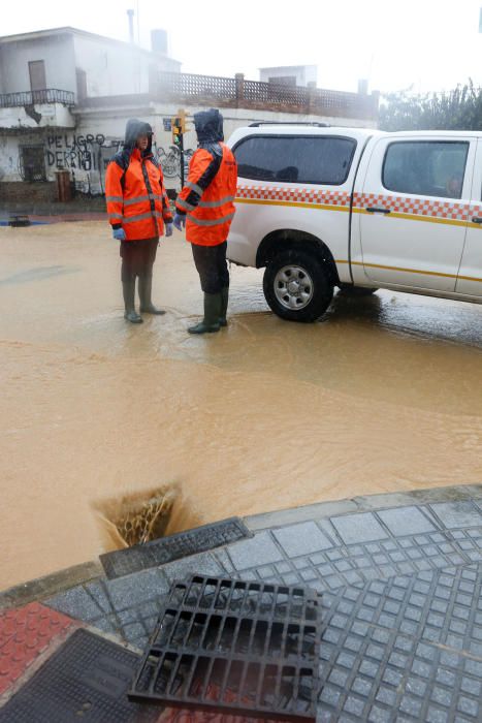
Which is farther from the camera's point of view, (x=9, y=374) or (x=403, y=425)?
(x=9, y=374)

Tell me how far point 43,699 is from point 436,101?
28998mm

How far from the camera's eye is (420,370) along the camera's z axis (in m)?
5.29

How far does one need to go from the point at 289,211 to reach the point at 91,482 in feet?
11.8

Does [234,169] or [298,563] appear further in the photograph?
[234,169]

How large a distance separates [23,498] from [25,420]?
1027 millimetres

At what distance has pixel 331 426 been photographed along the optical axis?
14.0 ft

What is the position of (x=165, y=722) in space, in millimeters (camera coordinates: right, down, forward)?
(-258, 1237, 2055)

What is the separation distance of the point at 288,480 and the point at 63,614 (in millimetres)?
1526

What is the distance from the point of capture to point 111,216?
232 inches

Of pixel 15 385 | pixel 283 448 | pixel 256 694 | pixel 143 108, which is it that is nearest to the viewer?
pixel 256 694

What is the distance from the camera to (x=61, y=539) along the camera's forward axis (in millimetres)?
3061

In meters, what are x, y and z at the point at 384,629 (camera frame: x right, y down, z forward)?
(0.58, 1.07, 2.40)

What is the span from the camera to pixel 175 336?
6078 millimetres

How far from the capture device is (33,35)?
27.0 metres

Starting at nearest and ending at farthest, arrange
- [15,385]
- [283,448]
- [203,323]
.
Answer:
[283,448], [15,385], [203,323]

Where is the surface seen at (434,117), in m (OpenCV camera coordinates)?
(8.40, -10.63, 26.08)

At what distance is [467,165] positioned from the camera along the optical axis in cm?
530

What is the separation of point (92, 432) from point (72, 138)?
23406 mm

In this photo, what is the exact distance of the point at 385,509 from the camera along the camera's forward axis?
3.17 meters

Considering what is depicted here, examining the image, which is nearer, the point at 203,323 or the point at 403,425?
the point at 403,425

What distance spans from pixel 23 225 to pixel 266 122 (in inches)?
445

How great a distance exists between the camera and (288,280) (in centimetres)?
630
